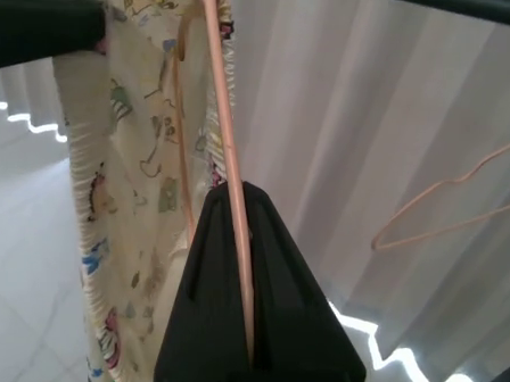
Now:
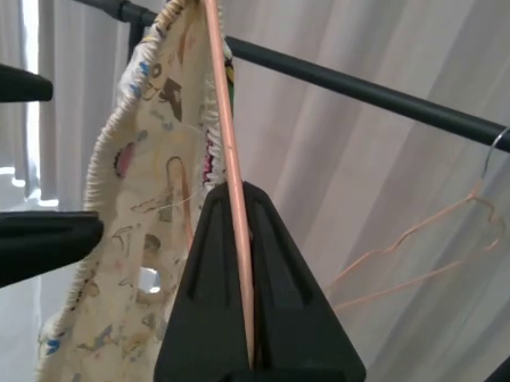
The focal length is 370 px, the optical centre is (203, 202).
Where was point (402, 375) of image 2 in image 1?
[461, 315]
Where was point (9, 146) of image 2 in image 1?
[49, 104]
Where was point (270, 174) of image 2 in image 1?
[314, 113]
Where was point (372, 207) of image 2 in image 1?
[433, 139]
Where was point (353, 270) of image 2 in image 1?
[409, 208]
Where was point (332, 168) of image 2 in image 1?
[387, 99]
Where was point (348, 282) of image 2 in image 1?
[404, 222]
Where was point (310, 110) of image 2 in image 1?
[363, 36]
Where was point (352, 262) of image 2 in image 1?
[408, 200]
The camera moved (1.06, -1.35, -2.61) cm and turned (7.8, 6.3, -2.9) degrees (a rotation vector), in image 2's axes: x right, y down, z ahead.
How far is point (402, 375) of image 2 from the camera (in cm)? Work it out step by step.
In image 1: (461, 315)
Lens distortion: small
Corrected for the turn = (461, 315) rotated by (-7.8, -6.3, 2.9) degrees = (409, 375)
Disparity in x = 409 − 402 = 7 px, too small to triangulate
Depth by eye ≈ 110.1 cm
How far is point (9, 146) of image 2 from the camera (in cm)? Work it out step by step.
In image 1: (49, 104)
Lens distortion: small
Corrected for the turn = (49, 104) rotated by (-7.8, -6.3, 2.9) degrees = (8, 144)
Disparity in y = 144 − 146 = -2 px, too small to triangulate
Depth by eye ≈ 197.6 cm
